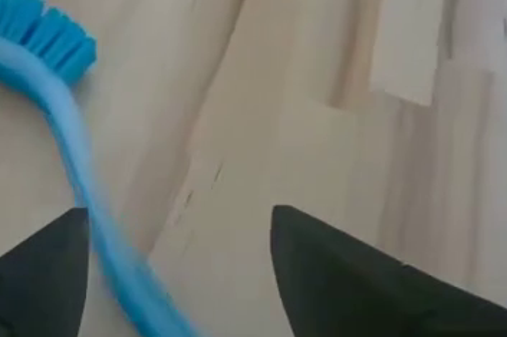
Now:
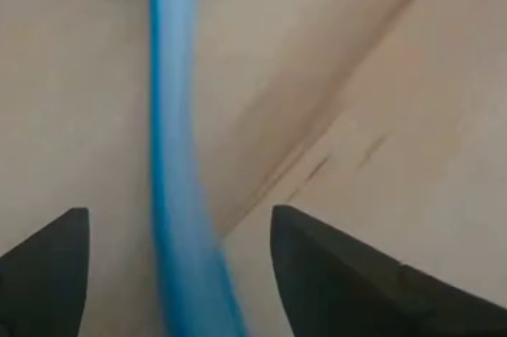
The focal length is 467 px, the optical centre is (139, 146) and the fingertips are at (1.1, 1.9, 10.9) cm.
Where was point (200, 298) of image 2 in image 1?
[143, 300]
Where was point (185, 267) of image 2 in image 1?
[129, 282]
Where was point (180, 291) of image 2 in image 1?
[133, 301]
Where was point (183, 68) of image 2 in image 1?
[91, 168]
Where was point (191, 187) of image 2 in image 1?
[117, 234]
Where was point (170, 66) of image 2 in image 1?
[82, 170]
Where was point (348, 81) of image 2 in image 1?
[192, 135]
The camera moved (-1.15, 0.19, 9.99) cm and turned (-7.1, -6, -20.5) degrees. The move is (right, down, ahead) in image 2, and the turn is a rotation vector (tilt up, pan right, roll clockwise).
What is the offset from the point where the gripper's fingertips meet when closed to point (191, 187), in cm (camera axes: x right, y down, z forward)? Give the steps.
Match in image 1: (117, 234)
Lens distortion: small
Corrected for the turn = (117, 234) rotated by (7.1, 6, 20.5) degrees = (146, 172)
Shift in x = 146 - 191 = -45 px
Pixels from centre = 146 - 139 = 7 px
Depth = (focal length × move right - pixels from centre × move ahead) / shift = (467 × (-1.15) - 7 × 9.99) / (-45) = (-537.05 - 69.93) / (-45) = -606.98 / (-45) = 13.5 cm
Right of the camera = (x - centre x) × depth / focal length = (191 - 139) × 13.5 / 467 = 1.5 cm
Down from the camera = (y - centre y) × depth / focal length = (187 - 146) × 13.5 / 467 = 1.2 cm
Offset = (right, down, depth) - fingertips = (1.5, 1.2, 13.5) - (1.1, 1.9, 10.9) = (0.4, -0.7, 2.6) cm
Between the fingers? no
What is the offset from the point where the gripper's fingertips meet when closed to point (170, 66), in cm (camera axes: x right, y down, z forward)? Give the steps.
Match in image 1: (82, 170)
Lens distortion: small
Corrected for the turn = (82, 170) rotated by (7.1, 6, 20.5) degrees = (136, 100)
Shift in x = 136 - 170 = -34 px
Pixels from centre = 136 - 139 = -3 px
Depth = (focal length × move right - pixels from centre × move ahead) / shift = (467 × (-1.15) - (-3) × 9.99) / (-34) = (-537.05 - (-29.97)) / (-34) = -507.08 / (-34) = 14.9 cm
Right of the camera = (x - centre x) × depth / focal length = (170 - 139) × 14.9 / 467 = 1.0 cm
Down from the camera = (y - centre y) × depth / focal length = (66 - 146) × 14.9 / 467 = -2.6 cm
Offset = (right, down, depth) - fingertips = (1.0, -2.6, 14.9) - (1.1, 1.9, 10.9) = (-0.1, -4.5, 4.0) cm
Between the fingers? no
